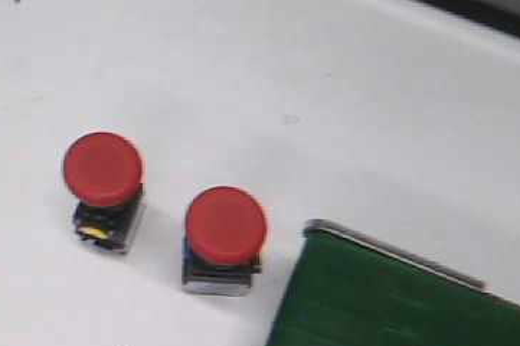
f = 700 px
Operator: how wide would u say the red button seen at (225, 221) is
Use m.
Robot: Approximately 0.036 m.
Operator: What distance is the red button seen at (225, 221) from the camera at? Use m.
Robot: Approximately 0.319 m.
